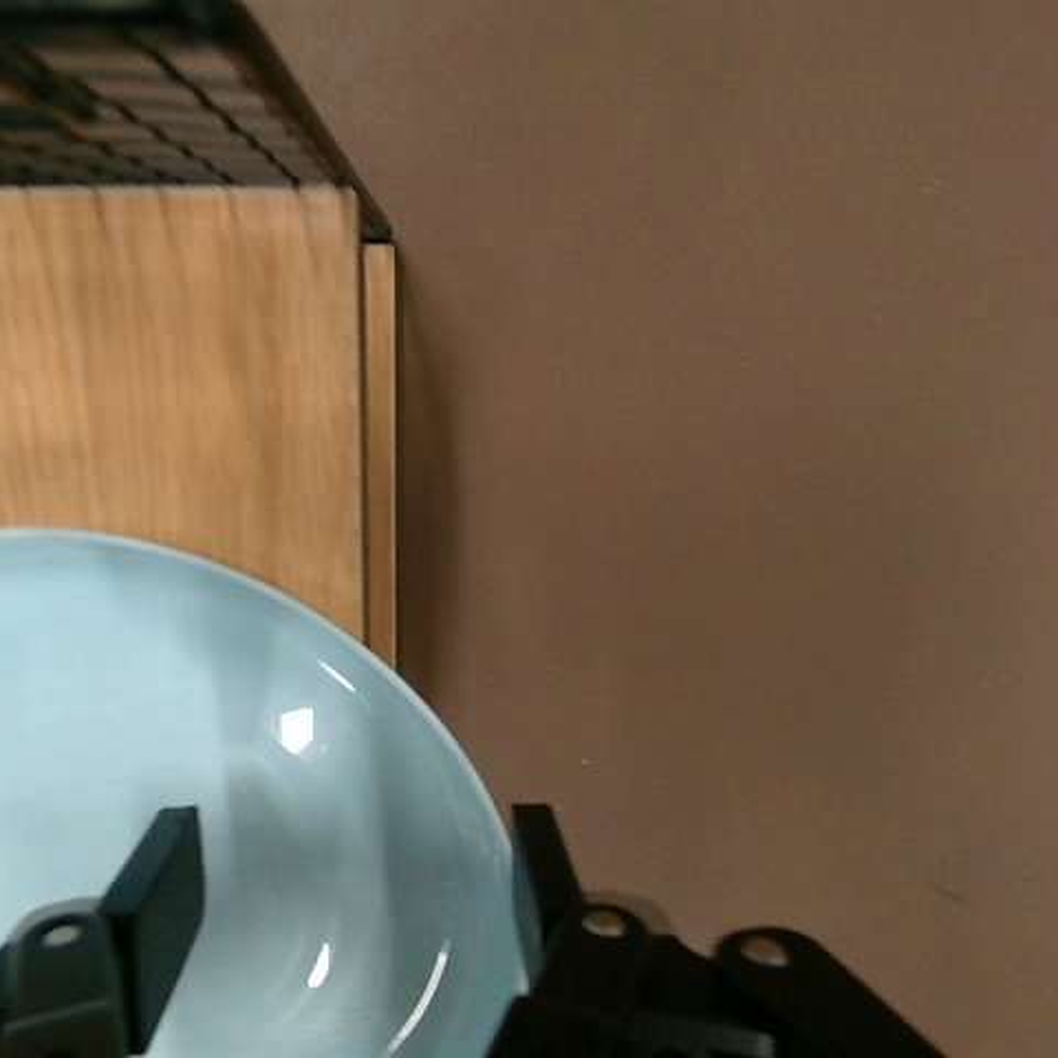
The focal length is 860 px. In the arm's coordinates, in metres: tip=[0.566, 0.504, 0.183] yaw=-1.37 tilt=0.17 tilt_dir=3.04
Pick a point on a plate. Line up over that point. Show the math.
Plate: pixel (34, 728)
Where the gripper would land: (362, 797)
Gap right in the picture ≈ -0.070 m
Gap up in the picture ≈ 0.014 m
Picture right, in the arm's axes = (cos(yaw), sin(yaw)) = (cos(-1.37), sin(-1.37)) = (0.199, -0.980)
Picture up, in the arm's axes = (-sin(yaw), cos(yaw)) = (0.980, 0.199)
Move = gap right · picture right + gap up · picture up = -0.070 · (0.199, -0.980) + 0.014 · (0.980, 0.199) = (0.000, 0.071) m
Goal = tip + move = (0.566, 0.504) + (0.000, 0.071) = (0.566, 0.575) m
Length of the move = √(0.000² + 0.071²) = 0.071 m
Already lined up (within 0.02 m)? 0.071 ≥ 0.02, so no
